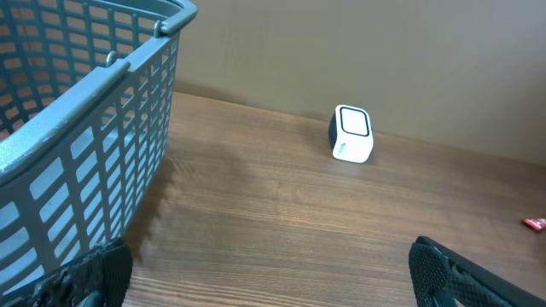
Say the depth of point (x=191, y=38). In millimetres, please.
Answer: 661
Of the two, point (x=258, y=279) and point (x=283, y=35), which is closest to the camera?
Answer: point (x=258, y=279)
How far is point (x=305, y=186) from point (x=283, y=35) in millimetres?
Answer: 360
